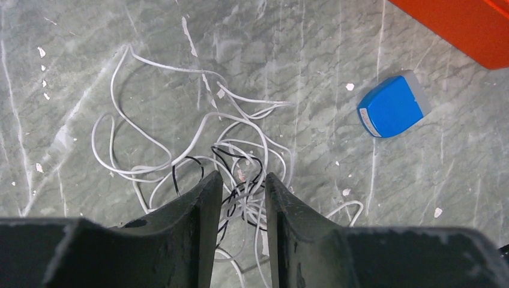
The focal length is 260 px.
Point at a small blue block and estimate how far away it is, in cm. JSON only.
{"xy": [395, 105], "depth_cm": 21.5}
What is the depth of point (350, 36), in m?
0.223
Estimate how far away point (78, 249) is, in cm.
3.3
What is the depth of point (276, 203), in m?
0.096
